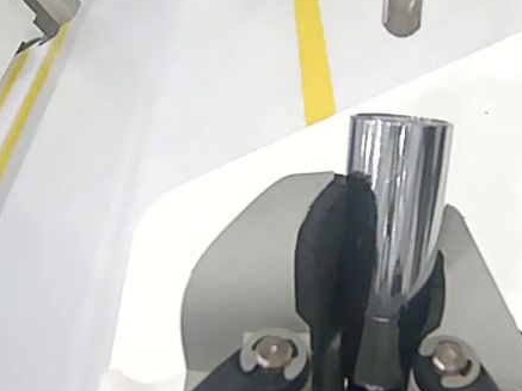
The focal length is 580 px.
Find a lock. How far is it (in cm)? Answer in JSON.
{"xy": [397, 190], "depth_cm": 10.5}
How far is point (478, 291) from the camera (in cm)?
11.1
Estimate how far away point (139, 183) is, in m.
1.952
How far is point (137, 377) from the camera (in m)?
0.478
